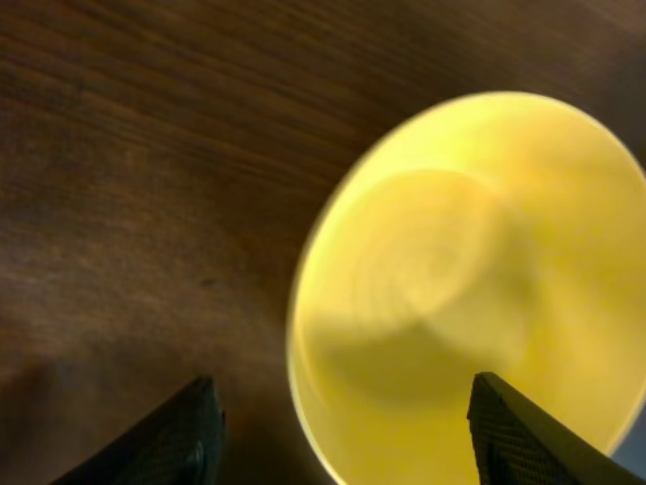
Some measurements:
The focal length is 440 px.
If I'm looking through this camera, how far away is the surface at (x=382, y=237)?
~15.0 cm.
If I'm looking through this camera, how far away is the surface at (x=187, y=425)?
~7.8 cm.
If I'm looking through this camera, how far away is the surface at (x=202, y=58)?
~13.2 cm.
If I'm looking through this camera, how far away is the surface at (x=310, y=151)?
~14.3 cm.
If I'm looking through this camera, how far away is the surface at (x=522, y=244)?
~15.9 cm.
If I'm looking through this camera, how far away is the surface at (x=385, y=406)?
~15.3 cm.
